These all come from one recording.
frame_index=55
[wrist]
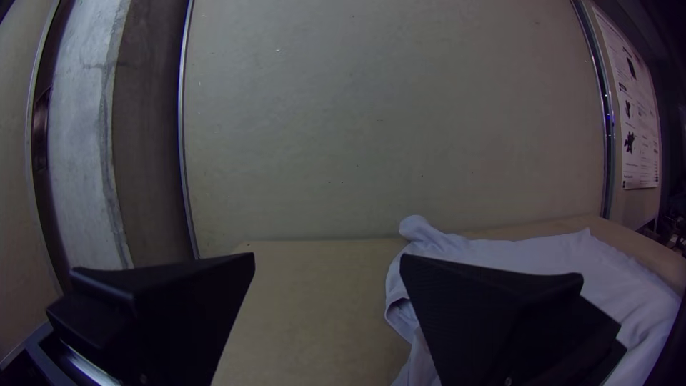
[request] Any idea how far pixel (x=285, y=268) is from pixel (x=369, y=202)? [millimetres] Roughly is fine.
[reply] 249 mm
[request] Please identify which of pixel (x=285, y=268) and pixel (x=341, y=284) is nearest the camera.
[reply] pixel (x=341, y=284)
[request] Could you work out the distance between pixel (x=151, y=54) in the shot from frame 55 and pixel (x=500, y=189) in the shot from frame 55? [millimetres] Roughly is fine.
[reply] 997 mm
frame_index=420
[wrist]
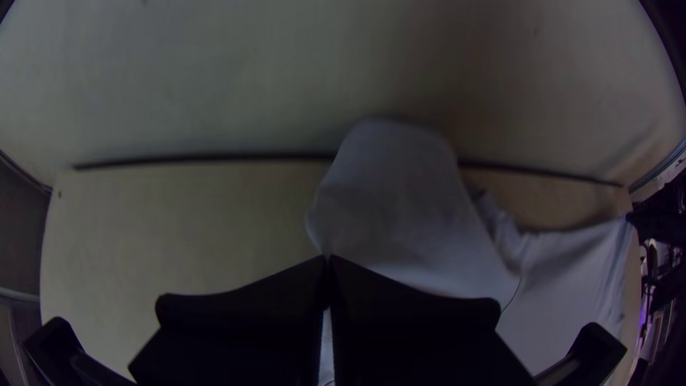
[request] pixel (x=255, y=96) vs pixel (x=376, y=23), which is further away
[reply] pixel (x=255, y=96)
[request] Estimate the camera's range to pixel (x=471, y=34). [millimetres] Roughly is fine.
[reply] 104 mm
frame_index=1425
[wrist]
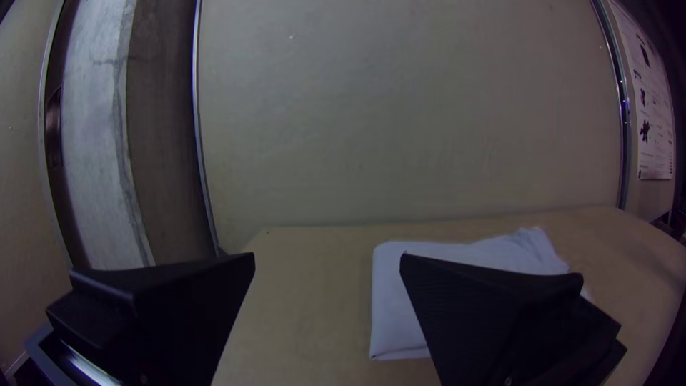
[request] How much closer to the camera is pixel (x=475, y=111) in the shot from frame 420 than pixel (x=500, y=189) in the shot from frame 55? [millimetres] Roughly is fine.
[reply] 380 mm
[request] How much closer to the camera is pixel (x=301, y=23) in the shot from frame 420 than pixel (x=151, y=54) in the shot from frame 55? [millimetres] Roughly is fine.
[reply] 335 mm
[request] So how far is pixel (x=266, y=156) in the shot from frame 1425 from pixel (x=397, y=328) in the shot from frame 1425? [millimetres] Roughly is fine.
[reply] 489 mm
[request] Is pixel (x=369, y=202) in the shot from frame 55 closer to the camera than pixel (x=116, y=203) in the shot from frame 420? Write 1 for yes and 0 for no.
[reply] 0
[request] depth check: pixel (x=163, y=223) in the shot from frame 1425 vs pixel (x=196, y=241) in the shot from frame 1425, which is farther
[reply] pixel (x=196, y=241) in the shot from frame 1425
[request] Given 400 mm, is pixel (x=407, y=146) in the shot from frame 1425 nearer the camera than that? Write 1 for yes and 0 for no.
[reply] 0
